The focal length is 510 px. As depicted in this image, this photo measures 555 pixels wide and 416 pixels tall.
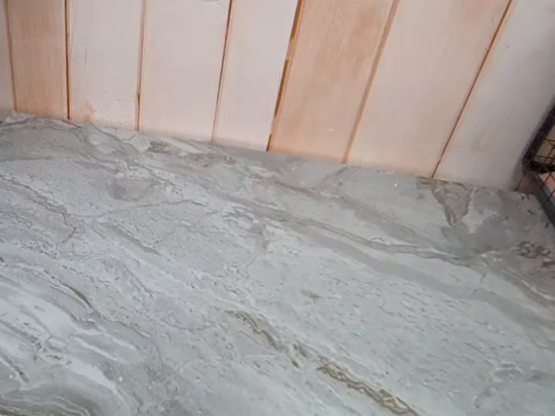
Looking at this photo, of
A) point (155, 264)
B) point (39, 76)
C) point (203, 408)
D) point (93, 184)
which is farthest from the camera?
point (39, 76)

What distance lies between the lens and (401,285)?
0.331 metres

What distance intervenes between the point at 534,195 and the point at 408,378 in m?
0.230

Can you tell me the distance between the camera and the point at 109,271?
0.939ft

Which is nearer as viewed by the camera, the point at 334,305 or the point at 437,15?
the point at 334,305

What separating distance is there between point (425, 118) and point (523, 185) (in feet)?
0.306

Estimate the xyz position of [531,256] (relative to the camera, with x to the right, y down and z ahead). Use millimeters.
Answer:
(149, 31, 381)

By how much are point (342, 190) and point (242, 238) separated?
9.8 cm

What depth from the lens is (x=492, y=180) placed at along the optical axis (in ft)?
1.574

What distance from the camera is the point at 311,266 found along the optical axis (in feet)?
1.080

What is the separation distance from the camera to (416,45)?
16.80 inches

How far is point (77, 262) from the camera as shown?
0.286m

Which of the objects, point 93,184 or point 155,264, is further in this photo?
point 93,184

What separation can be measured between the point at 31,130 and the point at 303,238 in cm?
23.5

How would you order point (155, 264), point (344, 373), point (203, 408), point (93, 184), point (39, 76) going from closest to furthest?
point (203, 408)
point (344, 373)
point (155, 264)
point (93, 184)
point (39, 76)

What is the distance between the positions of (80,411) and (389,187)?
11.12 inches

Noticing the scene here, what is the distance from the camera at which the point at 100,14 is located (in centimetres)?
39.9

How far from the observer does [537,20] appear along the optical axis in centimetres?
42.5

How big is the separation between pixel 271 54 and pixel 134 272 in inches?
8.27

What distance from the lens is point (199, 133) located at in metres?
0.450

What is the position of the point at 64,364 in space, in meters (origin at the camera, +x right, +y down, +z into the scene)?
(-0.103, 0.072, 0.228)

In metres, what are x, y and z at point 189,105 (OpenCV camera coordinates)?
(-0.078, -0.081, 0.438)

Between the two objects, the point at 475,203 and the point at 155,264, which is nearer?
the point at 155,264
